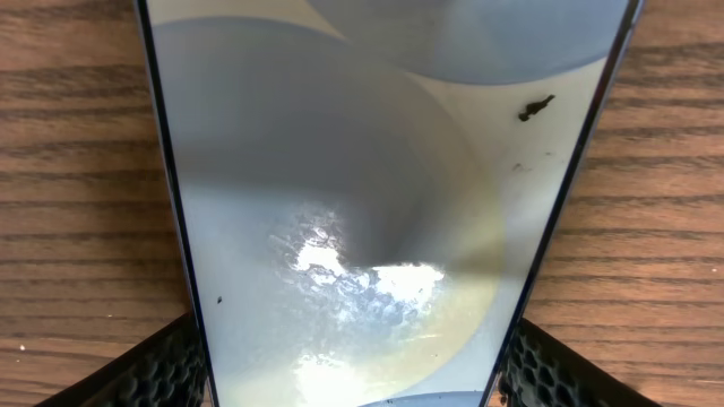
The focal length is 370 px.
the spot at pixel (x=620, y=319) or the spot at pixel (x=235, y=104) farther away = spot at pixel (x=620, y=319)
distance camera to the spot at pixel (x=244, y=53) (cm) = 6.3
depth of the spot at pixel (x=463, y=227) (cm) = 7.9
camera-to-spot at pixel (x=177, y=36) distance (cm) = 6.2
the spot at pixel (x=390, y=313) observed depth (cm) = 8.8
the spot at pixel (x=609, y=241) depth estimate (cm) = 8.6
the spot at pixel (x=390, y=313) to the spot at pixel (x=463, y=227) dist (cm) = 2.7
